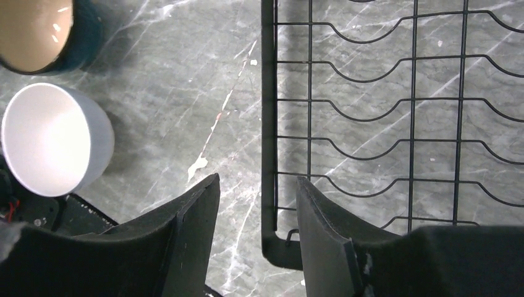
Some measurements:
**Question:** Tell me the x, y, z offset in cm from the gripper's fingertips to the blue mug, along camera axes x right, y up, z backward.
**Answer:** (-25.4, 15.9, -17.0)

